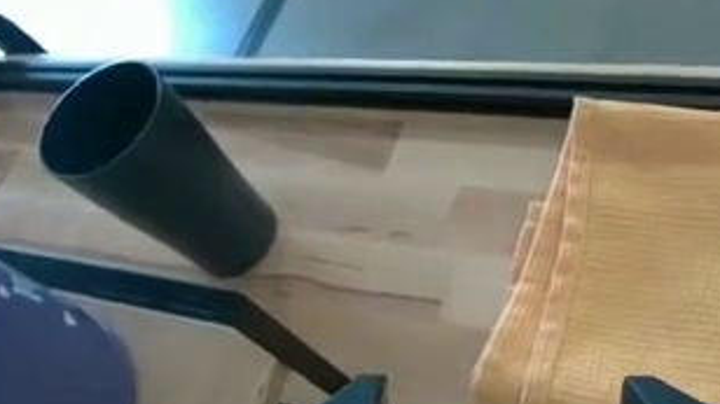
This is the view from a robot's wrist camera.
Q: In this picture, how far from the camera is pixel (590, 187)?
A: Pixel (590, 187) sits about 39.6 centimeters away.
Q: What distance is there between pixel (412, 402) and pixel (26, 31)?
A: It's about 60.1 centimeters.
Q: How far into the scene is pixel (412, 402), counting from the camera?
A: 40.0 centimeters, roughly.
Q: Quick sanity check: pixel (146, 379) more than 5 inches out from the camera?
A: Yes
